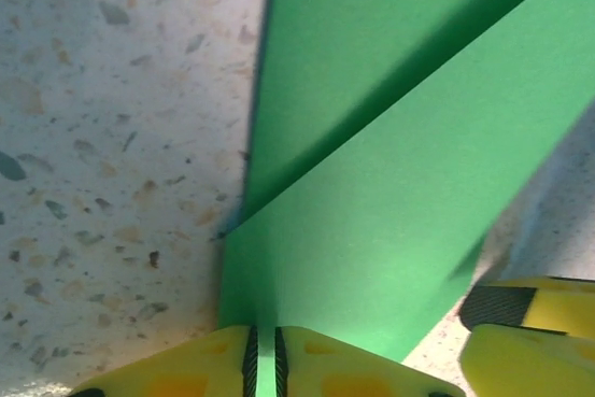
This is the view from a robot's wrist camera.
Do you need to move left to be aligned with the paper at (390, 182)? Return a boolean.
False
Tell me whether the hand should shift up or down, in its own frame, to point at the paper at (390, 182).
Move the gripper up.
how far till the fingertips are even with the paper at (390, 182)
The paper at (390, 182) is 2.9 cm ahead.
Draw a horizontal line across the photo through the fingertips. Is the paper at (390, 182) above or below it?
The paper at (390, 182) appears above the fingertips in the photo.
